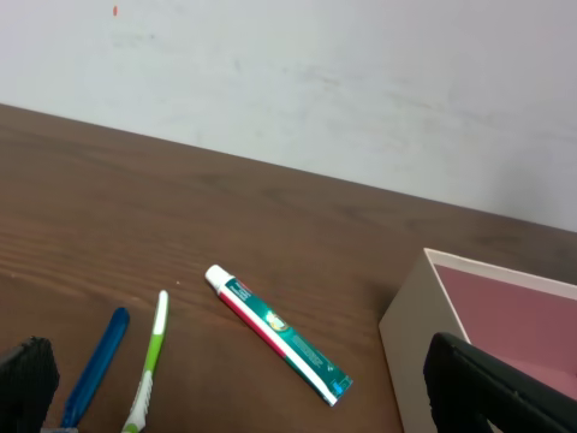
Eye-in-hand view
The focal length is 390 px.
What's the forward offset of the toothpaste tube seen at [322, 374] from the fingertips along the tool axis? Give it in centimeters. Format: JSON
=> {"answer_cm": 13.5}
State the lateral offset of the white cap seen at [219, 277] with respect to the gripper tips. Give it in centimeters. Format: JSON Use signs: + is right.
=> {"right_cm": -1.0}
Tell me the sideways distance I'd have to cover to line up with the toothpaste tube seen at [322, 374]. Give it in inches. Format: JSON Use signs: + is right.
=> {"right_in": 2.7}
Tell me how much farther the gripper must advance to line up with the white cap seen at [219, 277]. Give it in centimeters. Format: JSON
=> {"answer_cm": 21.2}
